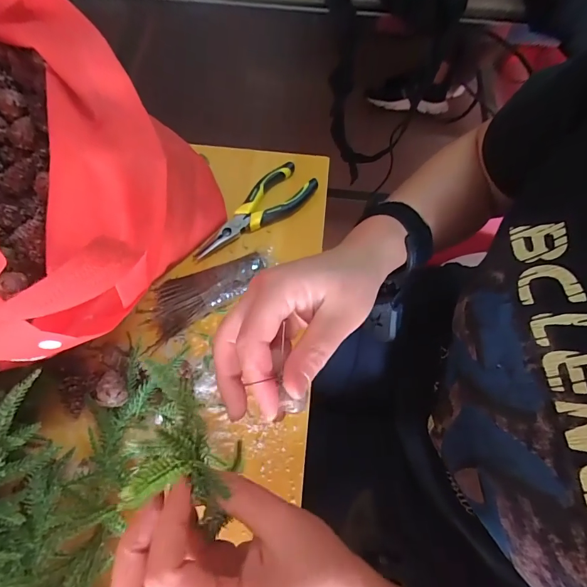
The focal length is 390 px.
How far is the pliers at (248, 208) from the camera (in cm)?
43.3
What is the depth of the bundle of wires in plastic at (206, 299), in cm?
39.4
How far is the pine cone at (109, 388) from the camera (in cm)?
33.3
